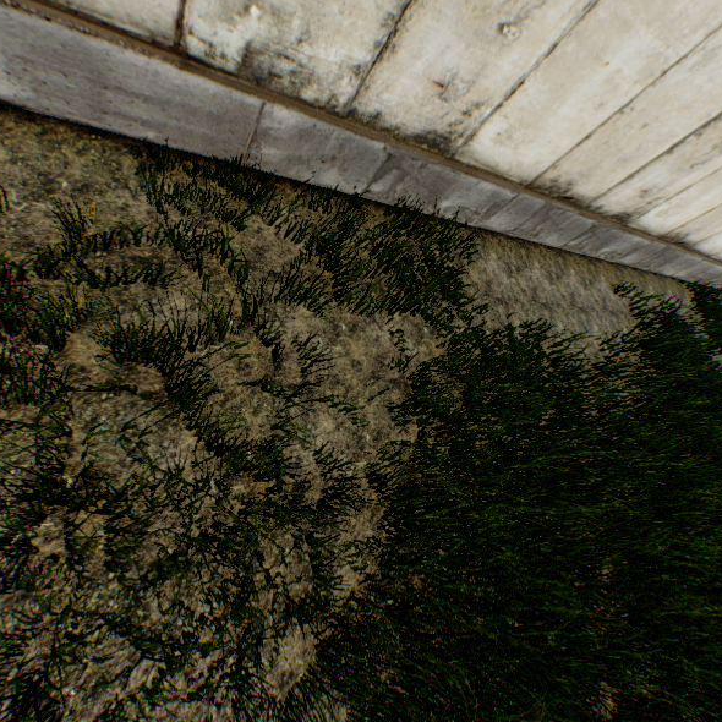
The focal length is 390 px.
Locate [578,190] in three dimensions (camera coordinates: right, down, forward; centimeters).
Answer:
(263, -207, 484)

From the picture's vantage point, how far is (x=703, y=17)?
3064 mm

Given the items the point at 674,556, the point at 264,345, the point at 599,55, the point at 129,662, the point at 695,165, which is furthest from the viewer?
the point at 695,165

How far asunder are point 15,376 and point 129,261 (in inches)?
42.2

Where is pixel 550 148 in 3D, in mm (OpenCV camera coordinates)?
(1906, -2143, 4041)

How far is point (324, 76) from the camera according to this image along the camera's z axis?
282cm

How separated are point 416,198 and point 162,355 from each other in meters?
3.11

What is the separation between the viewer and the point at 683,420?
20.8 feet

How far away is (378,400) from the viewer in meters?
3.44

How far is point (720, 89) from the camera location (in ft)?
12.5

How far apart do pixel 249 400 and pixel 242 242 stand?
1.36 metres

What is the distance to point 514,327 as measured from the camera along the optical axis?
4.72m

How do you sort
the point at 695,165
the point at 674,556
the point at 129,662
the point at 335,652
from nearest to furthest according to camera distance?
the point at 129,662
the point at 335,652
the point at 674,556
the point at 695,165

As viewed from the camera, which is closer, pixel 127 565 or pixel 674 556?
pixel 127 565

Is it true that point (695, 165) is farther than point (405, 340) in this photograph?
Yes

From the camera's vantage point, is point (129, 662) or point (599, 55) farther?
point (599, 55)

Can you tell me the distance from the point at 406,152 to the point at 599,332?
4456 millimetres

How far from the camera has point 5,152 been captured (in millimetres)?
2541

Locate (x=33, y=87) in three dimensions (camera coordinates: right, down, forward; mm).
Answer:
(-2032, -1694, 2432)

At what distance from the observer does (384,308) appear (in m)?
3.88

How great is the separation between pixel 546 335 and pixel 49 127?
551 centimetres

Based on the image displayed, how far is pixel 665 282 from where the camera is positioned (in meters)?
8.84

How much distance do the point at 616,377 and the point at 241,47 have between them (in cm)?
619
